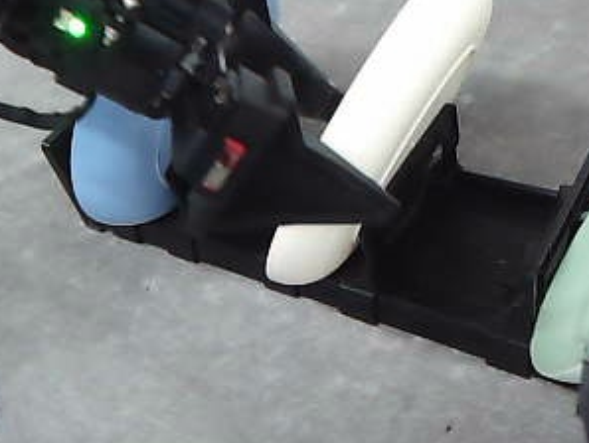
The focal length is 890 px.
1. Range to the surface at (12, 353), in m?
0.56 m
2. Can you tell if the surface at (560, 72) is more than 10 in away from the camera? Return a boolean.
true
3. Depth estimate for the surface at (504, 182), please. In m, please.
0.54 m
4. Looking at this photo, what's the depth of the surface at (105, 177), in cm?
49 cm
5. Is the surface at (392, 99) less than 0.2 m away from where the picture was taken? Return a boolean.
false
